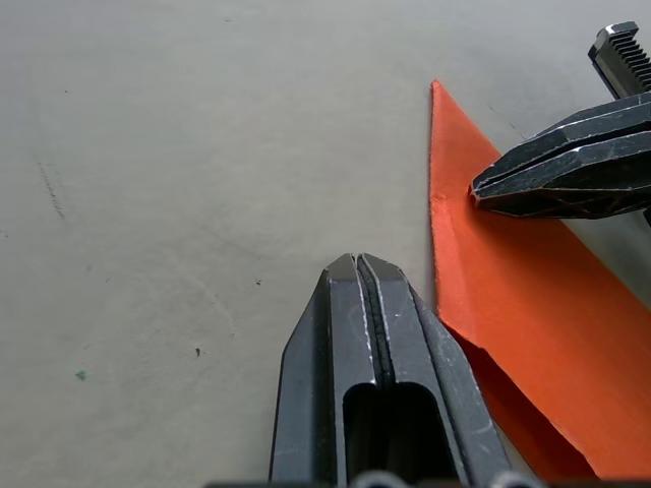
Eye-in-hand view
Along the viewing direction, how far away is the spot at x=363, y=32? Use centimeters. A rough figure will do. ~16 centimeters
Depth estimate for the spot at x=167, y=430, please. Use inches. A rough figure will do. ~3 inches
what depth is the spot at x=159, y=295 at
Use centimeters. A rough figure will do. ~9 centimeters
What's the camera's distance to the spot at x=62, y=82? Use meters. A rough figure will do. ~0.11 meters
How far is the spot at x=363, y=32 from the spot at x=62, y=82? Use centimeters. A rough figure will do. ~11 centimeters
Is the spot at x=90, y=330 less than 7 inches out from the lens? yes
